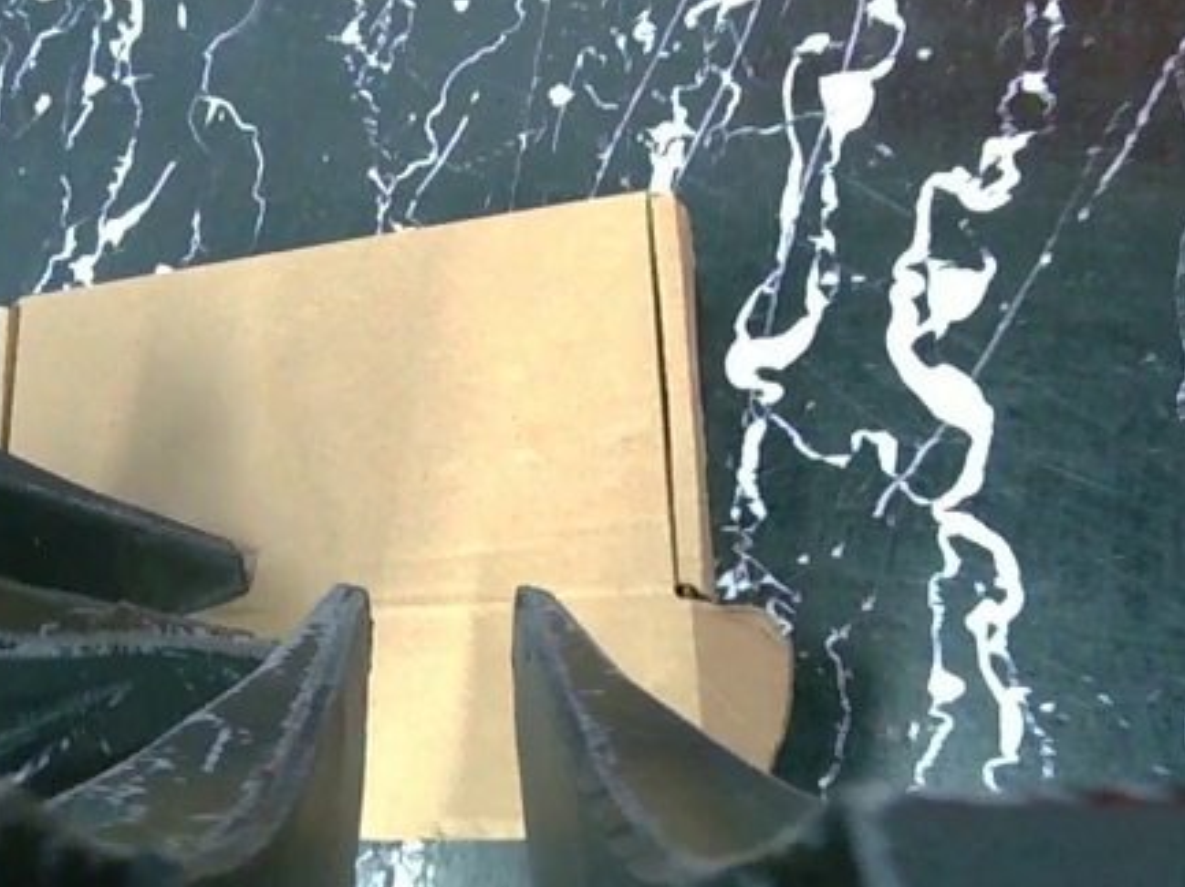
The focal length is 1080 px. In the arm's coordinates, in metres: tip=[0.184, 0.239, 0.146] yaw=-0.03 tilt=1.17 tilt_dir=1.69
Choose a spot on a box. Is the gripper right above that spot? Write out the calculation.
Box: at (441, 417)
Spot straight below the gripper: (636, 691)
Error right in the picture ≈ -0.030 m
Error up in the picture ≈ 0.059 m
Picture right, in the arm's axes = (cos(yaw), sin(yaw)) = (cos(-0.03), sin(-0.03)) = (1.000, -0.030)
Picture up, in the arm's axes = (-sin(yaw), cos(yaw)) = (0.030, 1.000)
Move = error right * picture right + error up * picture up = -0.030 * (1.000, -0.030) + 0.059 * (0.030, 1.000) = (-0.028, 0.060) m
New position = tip + move = (0.184, 0.239) + (-0.028, 0.060) = (0.156, 0.299) m
Length of the move = sqrt((-0.028)^2 + 0.060^2) = 0.066 m
Lined up (within 0.02 m)? 0.066 >= 0.02, so no
